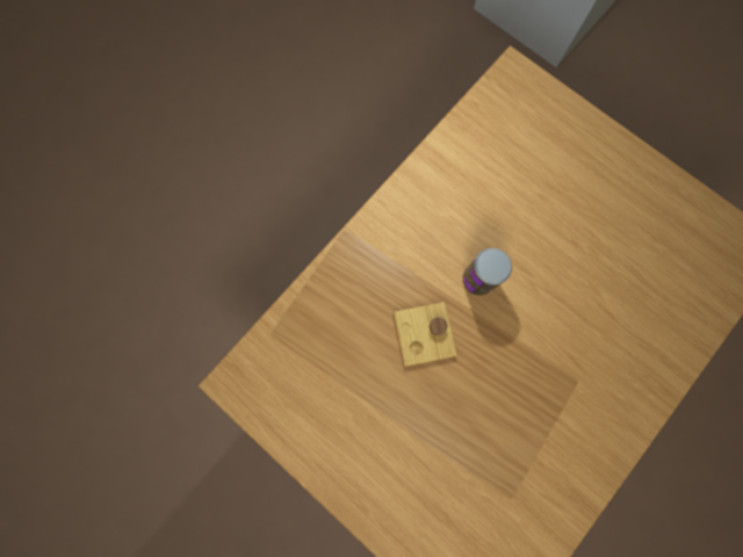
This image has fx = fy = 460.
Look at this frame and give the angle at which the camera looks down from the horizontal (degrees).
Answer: 78°
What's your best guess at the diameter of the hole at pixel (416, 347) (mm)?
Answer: 26 mm
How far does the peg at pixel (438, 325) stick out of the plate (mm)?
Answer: 17 mm
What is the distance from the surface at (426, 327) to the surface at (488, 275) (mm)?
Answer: 166 mm
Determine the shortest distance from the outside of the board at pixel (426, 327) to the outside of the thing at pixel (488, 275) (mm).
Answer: 52 mm
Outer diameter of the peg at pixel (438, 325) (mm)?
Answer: 33 mm
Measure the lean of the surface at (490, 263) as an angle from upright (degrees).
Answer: 90°
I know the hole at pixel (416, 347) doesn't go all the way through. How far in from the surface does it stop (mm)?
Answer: 11 mm
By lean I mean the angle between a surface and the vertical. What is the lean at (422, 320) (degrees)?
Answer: 90°
